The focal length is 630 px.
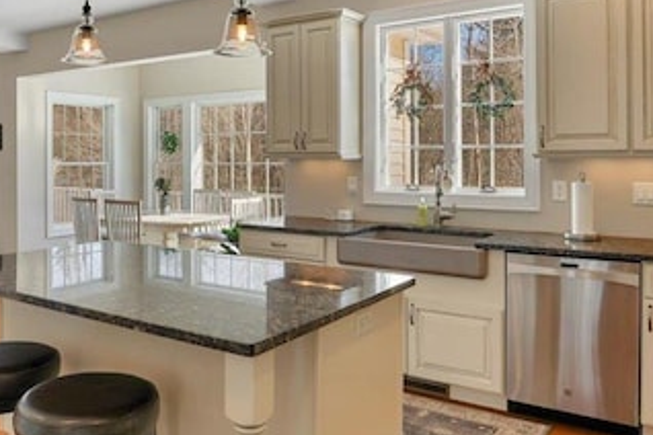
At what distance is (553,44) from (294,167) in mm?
2030

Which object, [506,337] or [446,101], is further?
[446,101]

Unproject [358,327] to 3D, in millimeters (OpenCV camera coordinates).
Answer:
(96, 357, 2145)

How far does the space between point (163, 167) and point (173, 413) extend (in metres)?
6.66

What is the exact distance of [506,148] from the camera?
4.11 m

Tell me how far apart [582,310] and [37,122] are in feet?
20.7

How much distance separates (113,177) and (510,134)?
590 centimetres

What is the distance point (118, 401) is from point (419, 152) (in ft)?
9.90

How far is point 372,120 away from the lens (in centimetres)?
440

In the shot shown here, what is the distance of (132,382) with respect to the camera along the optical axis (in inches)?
76.9

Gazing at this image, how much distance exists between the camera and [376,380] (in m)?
2.27

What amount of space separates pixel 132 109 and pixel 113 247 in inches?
233

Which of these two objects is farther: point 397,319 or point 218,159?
point 218,159

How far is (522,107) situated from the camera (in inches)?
158

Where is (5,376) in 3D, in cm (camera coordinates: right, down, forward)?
(-108, 53, 207)

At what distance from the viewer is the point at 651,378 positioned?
10.4ft

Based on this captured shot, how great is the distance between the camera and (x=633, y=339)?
3.16 m

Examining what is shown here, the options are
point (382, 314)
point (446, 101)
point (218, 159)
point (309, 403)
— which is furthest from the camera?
point (218, 159)

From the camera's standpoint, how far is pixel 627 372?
3.20 metres

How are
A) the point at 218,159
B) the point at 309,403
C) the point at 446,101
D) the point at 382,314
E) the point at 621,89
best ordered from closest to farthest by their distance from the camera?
1. the point at 309,403
2. the point at 382,314
3. the point at 621,89
4. the point at 446,101
5. the point at 218,159

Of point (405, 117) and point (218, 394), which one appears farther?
point (405, 117)

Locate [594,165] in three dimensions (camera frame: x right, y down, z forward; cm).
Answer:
(151, -31, 376)

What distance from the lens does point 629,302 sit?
3.15m
